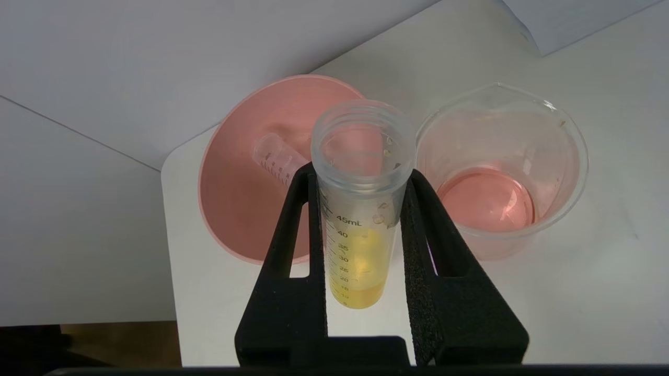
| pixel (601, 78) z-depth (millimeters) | 259 |
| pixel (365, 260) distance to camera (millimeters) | 131 |
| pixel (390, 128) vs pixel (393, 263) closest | pixel (390, 128) |
